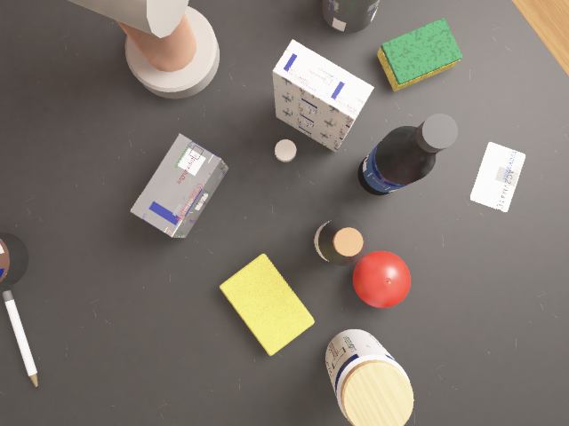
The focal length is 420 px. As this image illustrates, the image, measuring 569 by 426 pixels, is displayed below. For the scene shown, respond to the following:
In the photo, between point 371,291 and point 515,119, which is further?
point 515,119

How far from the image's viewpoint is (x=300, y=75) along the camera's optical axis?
42.8 cm

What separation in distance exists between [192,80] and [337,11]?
8.23 inches

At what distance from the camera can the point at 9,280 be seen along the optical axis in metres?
0.552

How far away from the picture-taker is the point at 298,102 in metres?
0.475

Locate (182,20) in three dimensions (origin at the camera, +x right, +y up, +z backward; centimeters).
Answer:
(-11.7, 22.1, -48.5)

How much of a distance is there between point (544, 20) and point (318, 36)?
1202mm

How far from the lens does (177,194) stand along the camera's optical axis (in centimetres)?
51.1

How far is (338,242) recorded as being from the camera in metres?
0.442

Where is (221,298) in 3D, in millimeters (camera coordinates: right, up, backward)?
(-85, -117, -573)

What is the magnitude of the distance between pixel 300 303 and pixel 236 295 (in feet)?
0.271

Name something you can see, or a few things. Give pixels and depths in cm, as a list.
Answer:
- card (497,177): 58.2 cm
- pen (20,336): 56.2 cm
- sponge (419,54): 56.2 cm
- bottle (406,154): 40.6 cm

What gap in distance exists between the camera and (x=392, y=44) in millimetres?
563

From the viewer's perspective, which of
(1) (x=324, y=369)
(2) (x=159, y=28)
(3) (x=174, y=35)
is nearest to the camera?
(2) (x=159, y=28)

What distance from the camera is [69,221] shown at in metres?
0.581

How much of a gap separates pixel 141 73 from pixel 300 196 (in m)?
0.268

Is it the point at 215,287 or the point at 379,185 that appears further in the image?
the point at 215,287

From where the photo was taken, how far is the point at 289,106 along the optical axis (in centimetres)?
51.0
